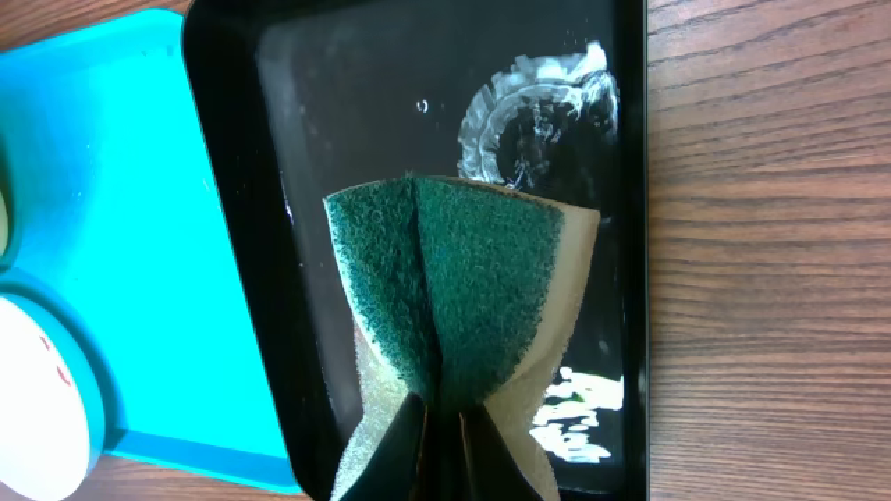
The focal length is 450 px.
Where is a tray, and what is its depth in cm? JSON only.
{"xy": [119, 258], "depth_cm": 31.3}
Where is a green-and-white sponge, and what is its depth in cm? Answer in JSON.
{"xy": [462, 252], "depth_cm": 9.1}
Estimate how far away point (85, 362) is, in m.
0.35
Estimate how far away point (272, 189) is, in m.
0.24
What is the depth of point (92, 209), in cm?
30.8
